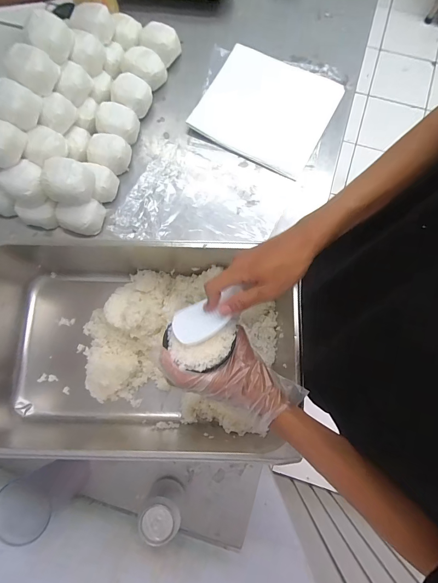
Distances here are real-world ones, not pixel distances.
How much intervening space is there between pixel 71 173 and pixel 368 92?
168.7cm

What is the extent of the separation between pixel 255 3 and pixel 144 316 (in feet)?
2.725

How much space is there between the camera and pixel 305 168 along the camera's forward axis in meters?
0.670

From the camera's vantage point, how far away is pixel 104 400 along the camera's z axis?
570 millimetres

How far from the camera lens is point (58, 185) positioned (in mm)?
560

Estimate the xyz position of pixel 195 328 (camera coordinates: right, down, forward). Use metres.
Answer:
(-0.029, 0.046, 0.387)

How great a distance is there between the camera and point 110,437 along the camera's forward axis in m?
0.532

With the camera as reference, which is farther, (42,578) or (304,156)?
(304,156)

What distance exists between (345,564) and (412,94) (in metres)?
2.015

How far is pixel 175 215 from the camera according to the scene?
657 millimetres

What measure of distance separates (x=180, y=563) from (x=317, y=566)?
462mm

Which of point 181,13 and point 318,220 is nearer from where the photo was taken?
point 318,220

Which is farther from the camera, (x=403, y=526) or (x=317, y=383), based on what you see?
(x=317, y=383)

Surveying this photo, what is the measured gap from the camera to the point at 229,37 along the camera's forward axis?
77.5 cm

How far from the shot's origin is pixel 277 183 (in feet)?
2.178

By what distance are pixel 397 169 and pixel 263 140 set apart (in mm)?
422

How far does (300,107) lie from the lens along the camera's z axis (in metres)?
0.689

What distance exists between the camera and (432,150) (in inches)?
11.60

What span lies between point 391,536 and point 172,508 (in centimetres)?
30.7

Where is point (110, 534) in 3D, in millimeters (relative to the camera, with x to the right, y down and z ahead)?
(-171, 385, 495)

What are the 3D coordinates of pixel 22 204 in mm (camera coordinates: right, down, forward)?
(-388, -172, 615)

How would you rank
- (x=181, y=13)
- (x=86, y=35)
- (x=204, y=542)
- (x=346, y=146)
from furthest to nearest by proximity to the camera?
(x=346, y=146) > (x=181, y=13) > (x=86, y=35) > (x=204, y=542)

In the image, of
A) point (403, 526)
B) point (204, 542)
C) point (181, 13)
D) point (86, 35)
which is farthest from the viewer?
point (181, 13)
